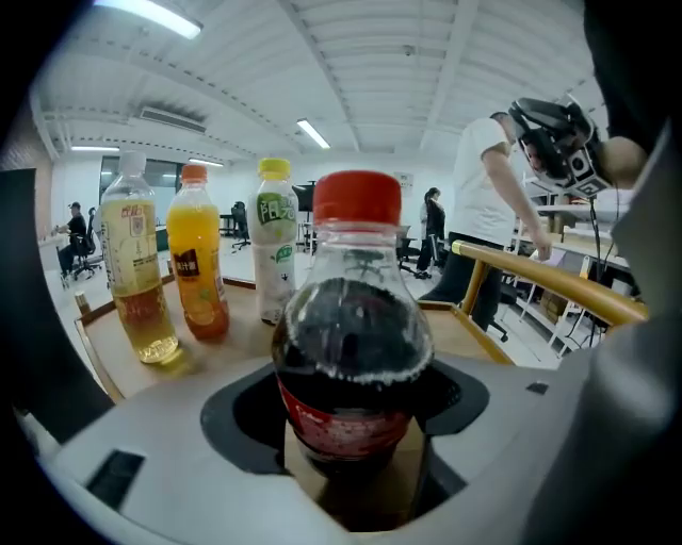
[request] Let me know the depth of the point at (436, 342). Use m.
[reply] around 0.210 m
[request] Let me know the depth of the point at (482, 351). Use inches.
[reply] around 7.2 in
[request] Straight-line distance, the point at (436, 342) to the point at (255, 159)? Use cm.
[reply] around 653.8 cm
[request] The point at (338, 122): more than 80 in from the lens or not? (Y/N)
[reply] Y
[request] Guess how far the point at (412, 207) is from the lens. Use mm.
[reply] around 3928 mm
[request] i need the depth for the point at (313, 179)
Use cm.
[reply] around 429.1 cm
